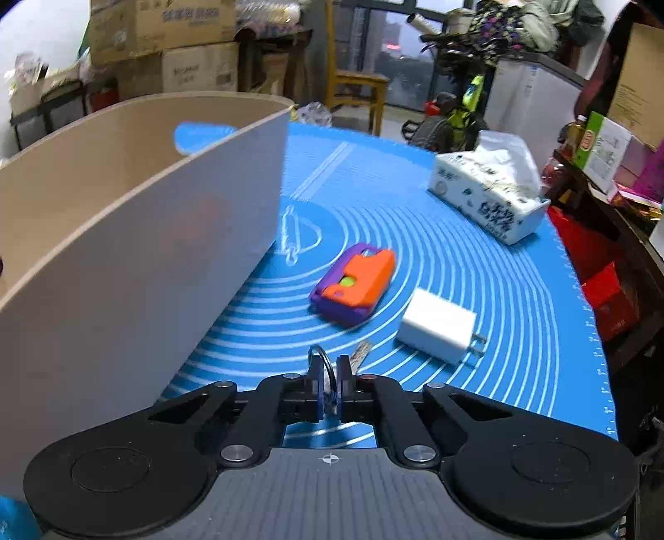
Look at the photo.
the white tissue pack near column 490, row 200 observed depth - 299 mm.
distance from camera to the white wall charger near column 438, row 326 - 186 mm.
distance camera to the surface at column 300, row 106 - 1733 mm.
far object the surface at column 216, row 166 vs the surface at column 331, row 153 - The surface at column 331, row 153.
